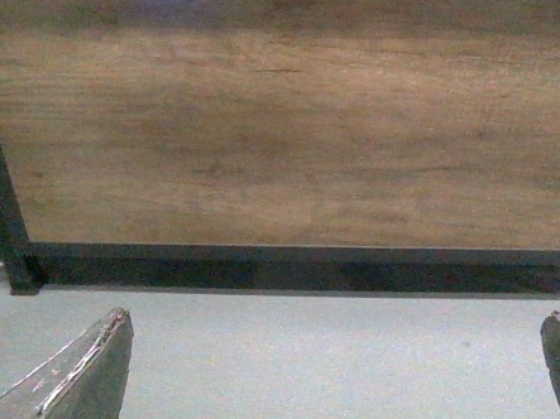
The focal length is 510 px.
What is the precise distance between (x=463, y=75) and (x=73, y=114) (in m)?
0.543

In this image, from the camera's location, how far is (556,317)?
9.5 centimetres

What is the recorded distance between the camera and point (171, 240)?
0.835 meters

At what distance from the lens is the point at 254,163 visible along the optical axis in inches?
29.51

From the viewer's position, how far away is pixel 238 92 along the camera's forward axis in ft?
2.274

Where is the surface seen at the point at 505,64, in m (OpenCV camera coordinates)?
(0.297, -0.191, 0.657)

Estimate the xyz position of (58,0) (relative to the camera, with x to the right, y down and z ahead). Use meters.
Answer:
(-0.281, -0.266, 0.645)

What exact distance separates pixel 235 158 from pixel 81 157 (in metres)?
0.232

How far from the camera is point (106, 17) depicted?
2.134 ft

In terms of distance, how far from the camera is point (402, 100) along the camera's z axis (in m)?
0.686

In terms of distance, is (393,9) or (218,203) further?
(218,203)

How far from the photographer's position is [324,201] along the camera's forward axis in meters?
0.779

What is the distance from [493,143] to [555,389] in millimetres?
682

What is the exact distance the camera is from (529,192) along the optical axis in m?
0.753

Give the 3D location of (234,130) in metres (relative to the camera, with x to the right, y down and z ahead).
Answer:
(-0.065, -0.113, 0.723)

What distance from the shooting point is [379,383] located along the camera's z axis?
0.731 m

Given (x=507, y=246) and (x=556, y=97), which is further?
(x=507, y=246)

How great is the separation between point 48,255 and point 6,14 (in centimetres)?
39.5

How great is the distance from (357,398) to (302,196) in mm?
306

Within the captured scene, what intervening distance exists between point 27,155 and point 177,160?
0.752 ft

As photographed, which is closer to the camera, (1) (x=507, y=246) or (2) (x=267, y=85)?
(2) (x=267, y=85)
